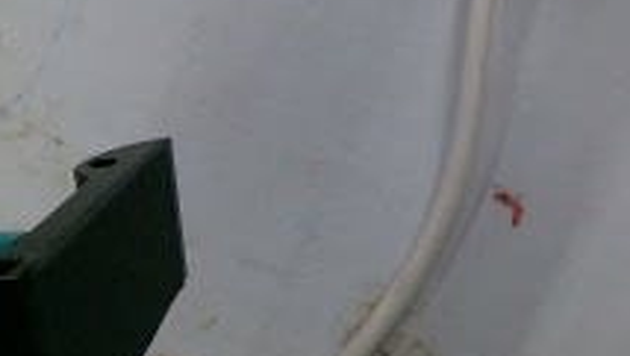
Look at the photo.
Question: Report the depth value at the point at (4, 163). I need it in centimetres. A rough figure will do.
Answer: 21

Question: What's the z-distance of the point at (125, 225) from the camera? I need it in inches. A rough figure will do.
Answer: 4

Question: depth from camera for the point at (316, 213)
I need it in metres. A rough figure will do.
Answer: 0.19

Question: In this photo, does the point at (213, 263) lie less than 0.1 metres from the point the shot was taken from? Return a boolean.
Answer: False

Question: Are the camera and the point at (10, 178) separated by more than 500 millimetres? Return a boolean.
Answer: False

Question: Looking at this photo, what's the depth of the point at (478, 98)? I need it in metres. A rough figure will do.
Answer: 0.17

